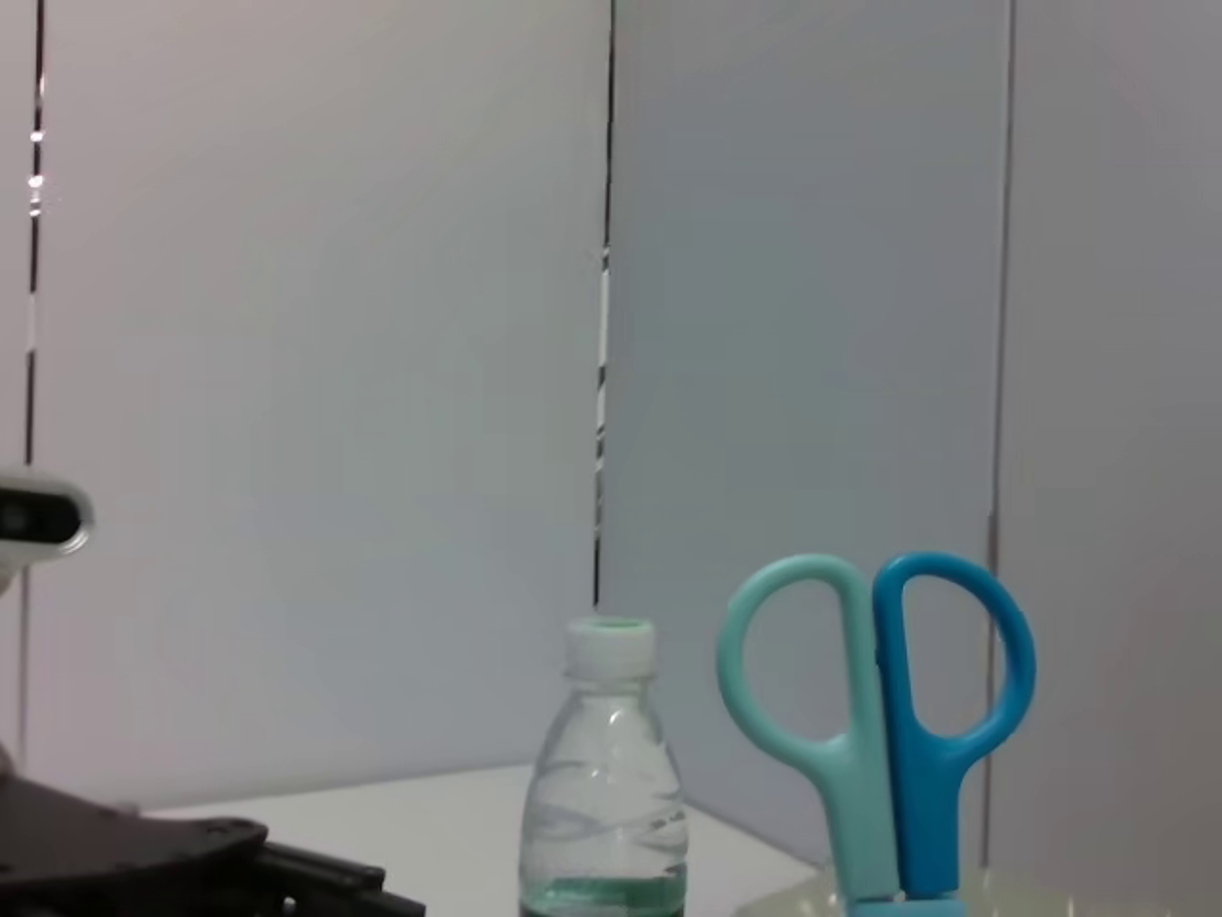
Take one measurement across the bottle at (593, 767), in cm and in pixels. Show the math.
Actual span ≈ 4.9 cm
Opposite edges: (535, 767), (674, 767)
Apparent span = 674 - 535 = 139 px
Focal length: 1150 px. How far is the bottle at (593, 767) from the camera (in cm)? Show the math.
Depth = focal length * actual span / apparent span = 1150 * 4.9 / 139 = 40.5 cm
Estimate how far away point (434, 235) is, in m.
0.840
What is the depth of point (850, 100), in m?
0.665
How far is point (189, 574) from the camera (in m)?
0.772
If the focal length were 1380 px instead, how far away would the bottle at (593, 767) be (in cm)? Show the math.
Depth = focal length * actual span / apparent span = 1380 * 4.9 / 139 = 48.6 cm
